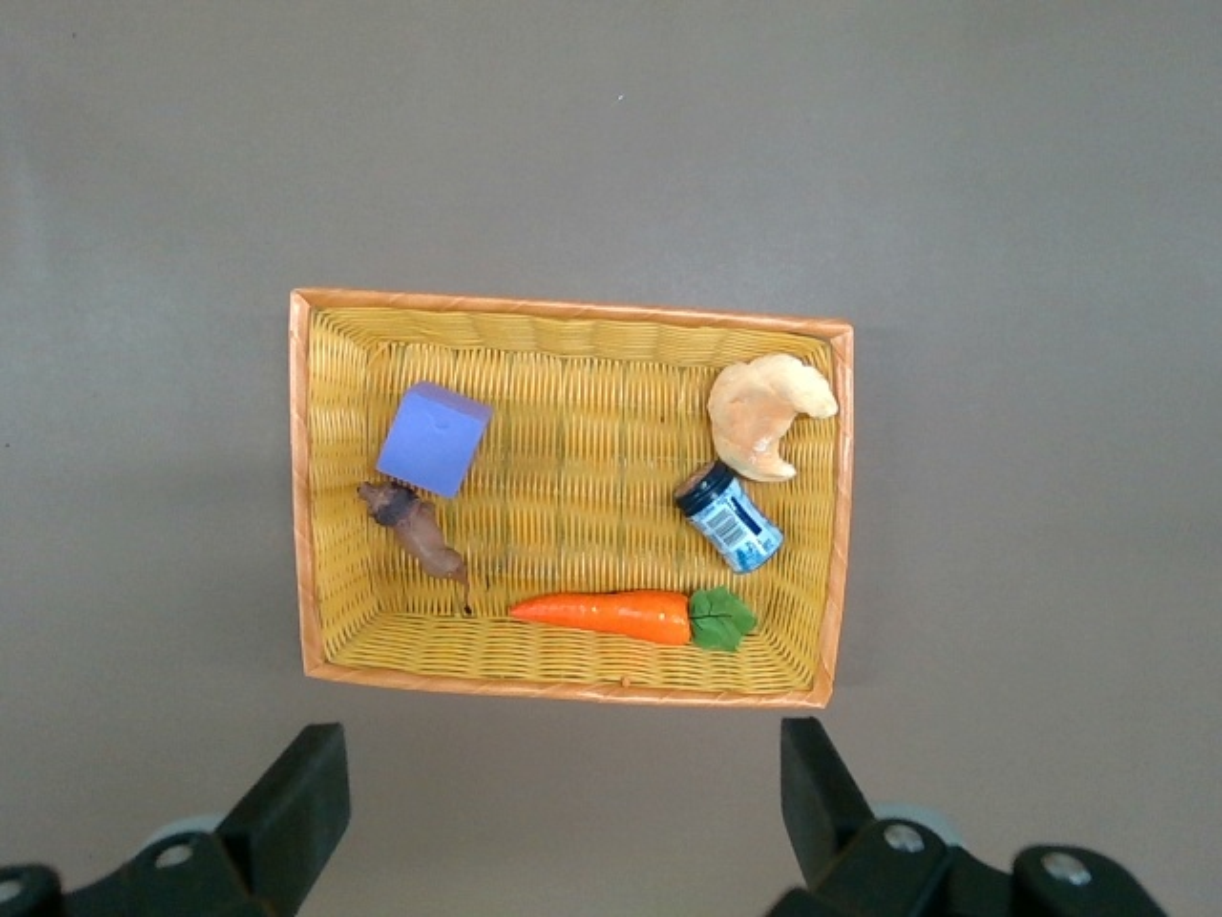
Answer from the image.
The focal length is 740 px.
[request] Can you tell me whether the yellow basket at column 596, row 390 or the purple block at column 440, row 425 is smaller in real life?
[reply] The purple block.
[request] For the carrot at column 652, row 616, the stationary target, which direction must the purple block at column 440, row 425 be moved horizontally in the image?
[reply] Right.
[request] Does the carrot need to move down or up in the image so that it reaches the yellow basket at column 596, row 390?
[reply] Up.
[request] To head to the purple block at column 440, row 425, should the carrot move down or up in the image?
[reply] Up.
